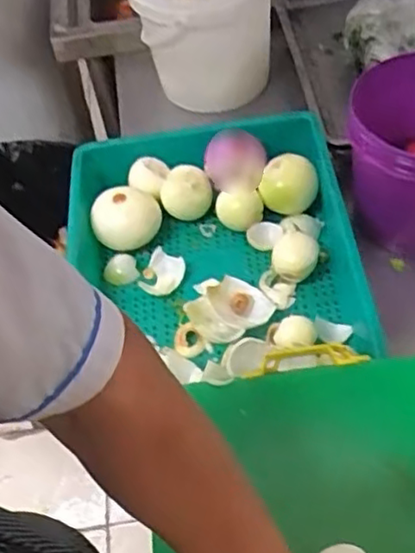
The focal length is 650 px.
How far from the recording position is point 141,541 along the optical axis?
1.438 meters

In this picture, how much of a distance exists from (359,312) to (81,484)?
988mm

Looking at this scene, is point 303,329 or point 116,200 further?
point 116,200

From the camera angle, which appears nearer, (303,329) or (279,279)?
(303,329)

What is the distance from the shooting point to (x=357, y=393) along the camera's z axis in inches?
26.81

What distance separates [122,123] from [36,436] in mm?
775

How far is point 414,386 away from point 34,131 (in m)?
1.146

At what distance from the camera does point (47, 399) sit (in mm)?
391

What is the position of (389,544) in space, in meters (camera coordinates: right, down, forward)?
(0.172, 0.253, 0.576)

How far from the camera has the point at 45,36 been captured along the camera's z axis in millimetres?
1500

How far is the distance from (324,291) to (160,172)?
0.305m

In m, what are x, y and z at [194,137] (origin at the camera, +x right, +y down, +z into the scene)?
(-0.017, -0.196, 0.994)

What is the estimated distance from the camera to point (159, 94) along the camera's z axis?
121.3cm

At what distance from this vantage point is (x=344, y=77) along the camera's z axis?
1116 millimetres

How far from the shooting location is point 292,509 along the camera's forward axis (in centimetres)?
60.6

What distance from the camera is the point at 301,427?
0.667 meters

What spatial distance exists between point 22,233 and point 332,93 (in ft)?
2.855

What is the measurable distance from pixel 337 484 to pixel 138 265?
0.478 m

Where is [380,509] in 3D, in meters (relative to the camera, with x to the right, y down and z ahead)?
(0.168, 0.226, 0.598)

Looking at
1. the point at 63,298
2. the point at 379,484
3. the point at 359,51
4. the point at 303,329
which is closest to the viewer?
the point at 63,298

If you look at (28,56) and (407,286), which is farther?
(28,56)

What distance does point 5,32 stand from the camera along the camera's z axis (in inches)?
57.22

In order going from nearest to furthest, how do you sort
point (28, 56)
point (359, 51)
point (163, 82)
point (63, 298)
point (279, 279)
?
point (63, 298)
point (279, 279)
point (359, 51)
point (163, 82)
point (28, 56)
